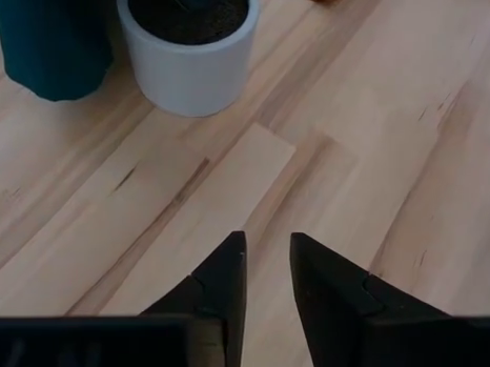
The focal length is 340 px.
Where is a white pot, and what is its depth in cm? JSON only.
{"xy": [189, 77], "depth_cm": 22.9}
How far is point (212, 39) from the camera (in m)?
0.215
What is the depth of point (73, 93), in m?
0.224
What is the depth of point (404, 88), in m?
0.306
